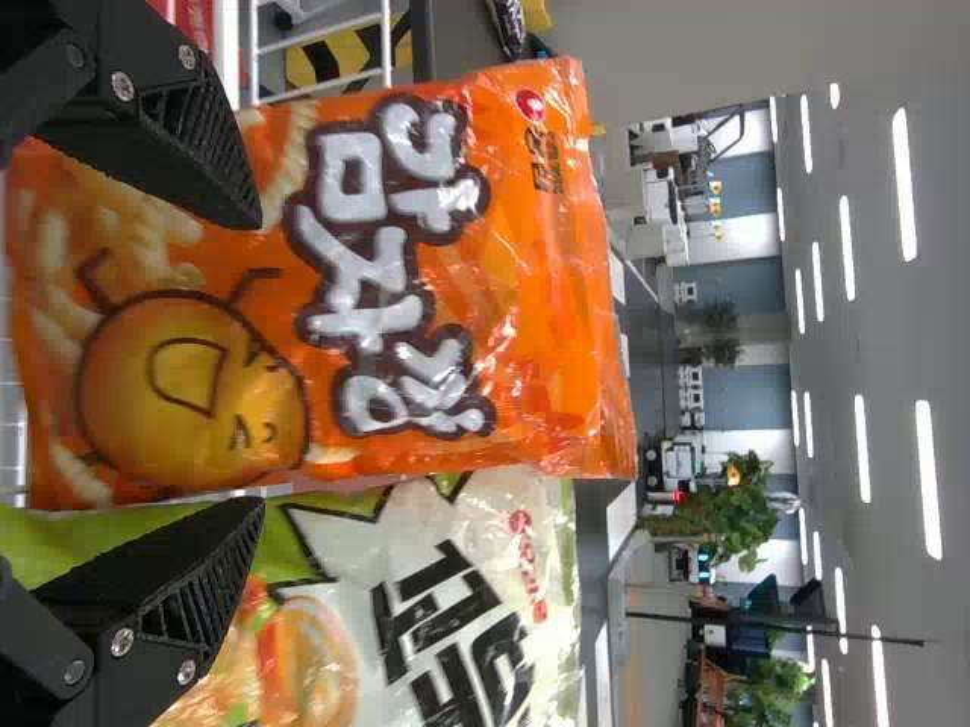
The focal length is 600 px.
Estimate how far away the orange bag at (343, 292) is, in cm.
20.8
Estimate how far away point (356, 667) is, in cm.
19.5
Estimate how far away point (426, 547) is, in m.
0.218
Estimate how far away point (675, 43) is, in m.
1.639
